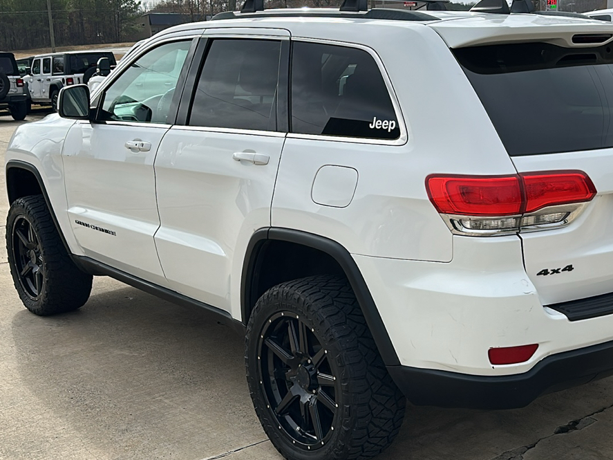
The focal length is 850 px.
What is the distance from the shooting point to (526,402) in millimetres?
2864

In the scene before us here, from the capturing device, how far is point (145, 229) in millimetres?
4318

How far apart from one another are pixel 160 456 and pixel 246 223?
3.41ft

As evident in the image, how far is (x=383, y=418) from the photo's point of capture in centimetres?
313

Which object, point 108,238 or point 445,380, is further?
point 108,238

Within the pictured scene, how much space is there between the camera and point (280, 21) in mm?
3691

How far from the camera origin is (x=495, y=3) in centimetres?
371

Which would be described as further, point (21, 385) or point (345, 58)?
point (21, 385)

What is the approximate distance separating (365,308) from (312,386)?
51 centimetres

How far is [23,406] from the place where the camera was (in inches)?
166

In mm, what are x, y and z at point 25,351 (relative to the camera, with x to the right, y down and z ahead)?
(-1578, 685, 5000)

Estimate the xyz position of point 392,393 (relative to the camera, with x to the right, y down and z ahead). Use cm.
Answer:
(32, 61, 313)

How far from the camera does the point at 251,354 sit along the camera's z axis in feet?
11.6

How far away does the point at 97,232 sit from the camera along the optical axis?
4.76 meters

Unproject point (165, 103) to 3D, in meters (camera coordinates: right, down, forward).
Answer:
(-0.68, -0.62, 4.25)

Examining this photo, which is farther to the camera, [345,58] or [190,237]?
[190,237]

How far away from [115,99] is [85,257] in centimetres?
97

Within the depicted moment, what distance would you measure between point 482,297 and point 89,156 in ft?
9.03

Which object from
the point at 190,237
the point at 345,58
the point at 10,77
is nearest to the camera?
the point at 345,58

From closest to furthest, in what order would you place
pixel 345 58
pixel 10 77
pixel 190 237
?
pixel 345 58 < pixel 190 237 < pixel 10 77

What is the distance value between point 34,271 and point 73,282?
34cm

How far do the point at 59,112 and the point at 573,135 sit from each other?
321 cm

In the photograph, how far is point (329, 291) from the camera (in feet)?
10.5
